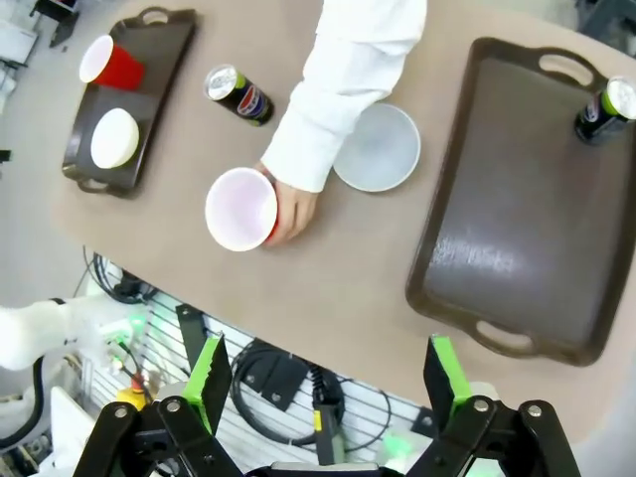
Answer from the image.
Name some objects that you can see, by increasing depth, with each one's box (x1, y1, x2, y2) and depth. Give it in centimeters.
- black soda can: [574, 77, 636, 144], 27.2 cm
- brown serving tray: [406, 38, 636, 366], 40.2 cm
- black soda can: [204, 65, 274, 126], 41.9 cm
- white bowl: [334, 103, 421, 192], 46.0 cm
- white bowl: [90, 108, 139, 169], 56.3 cm
- brown serving tray: [62, 7, 197, 197], 61.5 cm

